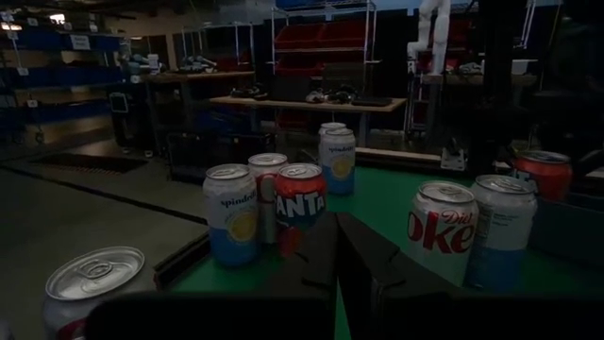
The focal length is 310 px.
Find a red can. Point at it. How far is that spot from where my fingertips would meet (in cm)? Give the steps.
Where the fingertips would meet: pixel (332, 226), depth ≈ 11.0 cm
Red can: pixel (300, 185), depth ≈ 36.1 cm
Ahead = object depth - fingertip depth = 36.1 - 11.0 = 25.1 cm
Right of the fingertips ≈ -1.4 cm
Down from the fingertips ≈ -0.5 cm
Distance = sqrt(ahead^2 + right^2 + down^2) = sqrt(25.1^2 + (-1.4)^2 + (-0.5)^2) = 25.1 cm
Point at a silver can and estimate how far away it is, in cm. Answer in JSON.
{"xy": [97, 277], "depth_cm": 19.3}
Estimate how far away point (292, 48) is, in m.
3.61
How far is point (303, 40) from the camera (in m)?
3.55
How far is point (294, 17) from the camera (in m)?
3.90
